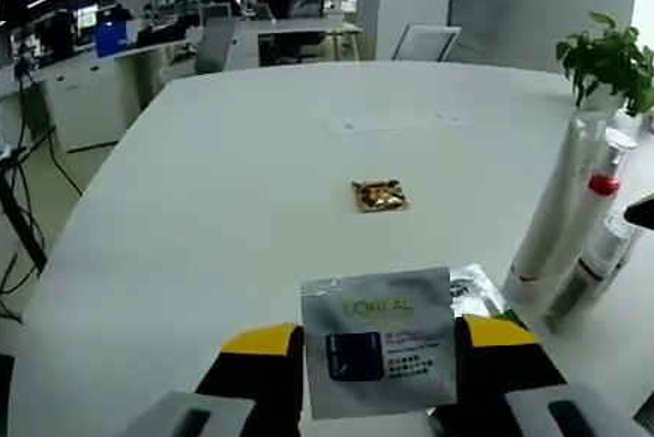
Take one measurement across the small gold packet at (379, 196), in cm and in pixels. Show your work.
Actual size ≈ 6.4 cm
Opposite edges: (355, 197), (404, 195)
Size in pixels = √((404 − 355)² + (197 − 195)²) = 49 px
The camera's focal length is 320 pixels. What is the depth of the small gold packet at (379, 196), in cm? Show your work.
Distance = focal length × actual size ÷ size in pixels = 320 × 6.4 ÷ 49 = 41.8 cm
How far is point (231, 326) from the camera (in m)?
0.233
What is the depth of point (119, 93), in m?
1.808
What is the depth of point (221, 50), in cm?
172.3
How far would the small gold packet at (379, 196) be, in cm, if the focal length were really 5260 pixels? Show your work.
Distance = focal length × actual size ÷ size in pixels = 5260 × 6.4 ÷ 49 = 687.0 cm
